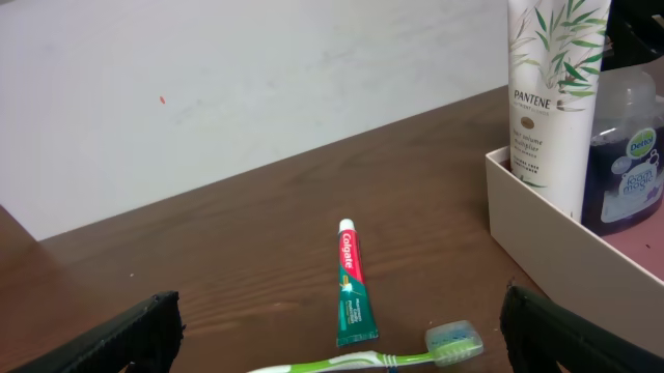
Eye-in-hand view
How far does the bottle sit to either side of the jaws?
right 21.5 cm
Left or right: where is the toothpaste relative to the jaws?
right
How far are the gripper fingertips from the tube?
about 19.9 cm
I need the approach-axis distance from the fingertips to the toothbrush.
about 9.7 cm
Along the approach direction, how far must the gripper still advance to reach the bottle?
about 15.9 cm
what sideways move puts the gripper in line with the toothbrush?
right 3.7 cm
